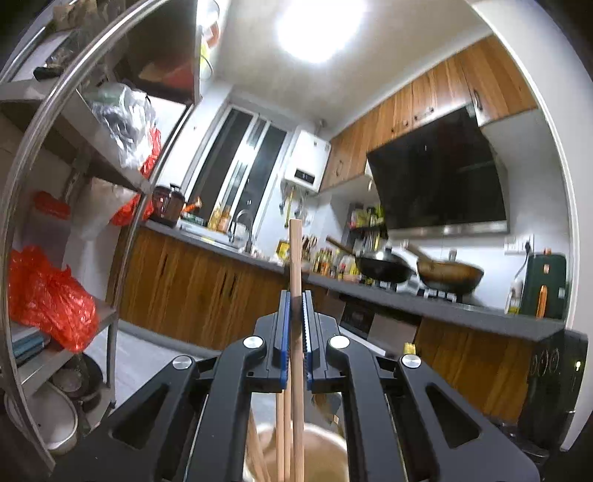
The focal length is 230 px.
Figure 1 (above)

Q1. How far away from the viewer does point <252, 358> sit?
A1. 2.8 inches

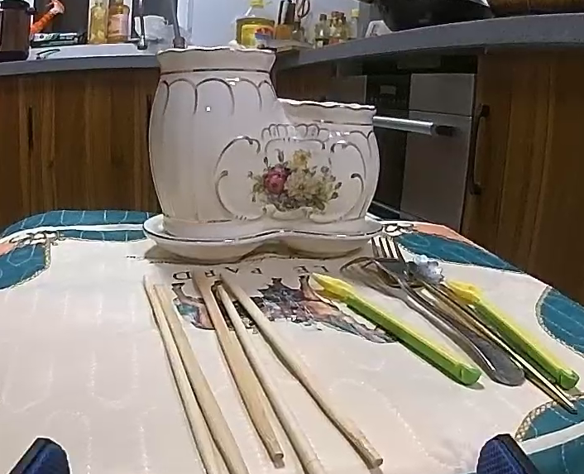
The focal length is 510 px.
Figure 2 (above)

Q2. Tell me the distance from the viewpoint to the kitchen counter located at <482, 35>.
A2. 28.9 inches

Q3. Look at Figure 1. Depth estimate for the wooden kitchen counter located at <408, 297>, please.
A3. 23.7 inches

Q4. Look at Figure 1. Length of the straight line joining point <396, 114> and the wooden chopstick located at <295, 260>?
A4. 62.2 inches

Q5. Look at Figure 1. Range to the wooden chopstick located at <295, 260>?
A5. 5.2 inches

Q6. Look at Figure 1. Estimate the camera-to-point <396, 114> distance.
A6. 49.2 inches

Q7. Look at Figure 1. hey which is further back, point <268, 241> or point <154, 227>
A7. point <268, 241>

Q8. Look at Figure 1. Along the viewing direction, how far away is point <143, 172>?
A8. 39.0 inches

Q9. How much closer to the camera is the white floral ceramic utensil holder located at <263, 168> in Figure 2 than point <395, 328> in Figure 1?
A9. 11.3 inches

